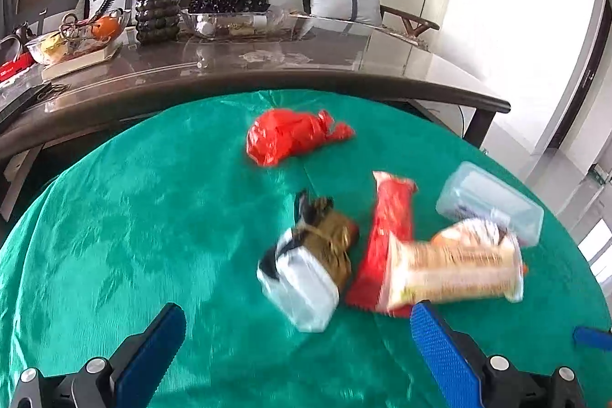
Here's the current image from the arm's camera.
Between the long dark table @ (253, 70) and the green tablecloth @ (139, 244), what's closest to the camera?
the green tablecloth
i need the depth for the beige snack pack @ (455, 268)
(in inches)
approx. 5.5 in
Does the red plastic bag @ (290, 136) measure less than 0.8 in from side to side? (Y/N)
N
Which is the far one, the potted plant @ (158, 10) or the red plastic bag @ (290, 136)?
the potted plant
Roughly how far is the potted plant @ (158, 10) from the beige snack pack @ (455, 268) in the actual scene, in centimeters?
approx. 67.3 cm
